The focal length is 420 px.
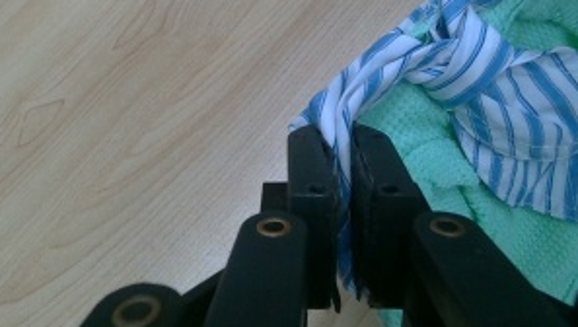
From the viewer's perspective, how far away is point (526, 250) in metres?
0.141

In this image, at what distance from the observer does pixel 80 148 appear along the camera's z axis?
20.7 centimetres

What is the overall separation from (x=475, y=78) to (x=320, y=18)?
0.464ft

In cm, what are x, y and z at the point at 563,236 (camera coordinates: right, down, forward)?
(9.2, 2.4, 14.3)

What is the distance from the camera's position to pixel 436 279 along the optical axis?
0.201 ft

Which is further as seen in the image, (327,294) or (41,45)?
(41,45)

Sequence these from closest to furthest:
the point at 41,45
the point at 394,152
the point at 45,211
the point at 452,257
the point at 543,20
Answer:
the point at 452,257 < the point at 394,152 < the point at 543,20 < the point at 45,211 < the point at 41,45

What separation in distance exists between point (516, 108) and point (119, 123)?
0.177 metres

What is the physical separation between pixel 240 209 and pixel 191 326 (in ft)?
0.443

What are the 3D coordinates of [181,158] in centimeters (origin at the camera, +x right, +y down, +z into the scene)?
(-5.2, -0.3, 20.4)

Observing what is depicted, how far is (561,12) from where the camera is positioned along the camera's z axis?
0.348ft

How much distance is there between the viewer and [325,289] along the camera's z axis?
0.079 m

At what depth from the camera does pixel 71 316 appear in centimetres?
18.8

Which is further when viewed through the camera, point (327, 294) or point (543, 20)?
point (543, 20)

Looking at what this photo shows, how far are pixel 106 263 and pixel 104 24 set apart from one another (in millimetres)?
127

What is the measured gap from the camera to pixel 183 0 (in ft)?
0.743

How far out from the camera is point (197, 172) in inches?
7.95

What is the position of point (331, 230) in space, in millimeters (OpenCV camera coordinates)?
(8, 12, 78)

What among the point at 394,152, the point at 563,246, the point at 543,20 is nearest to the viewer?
the point at 394,152

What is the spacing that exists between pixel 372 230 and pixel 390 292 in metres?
0.013

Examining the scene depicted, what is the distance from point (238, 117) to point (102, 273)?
3.72 inches

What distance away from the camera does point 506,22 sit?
99 millimetres
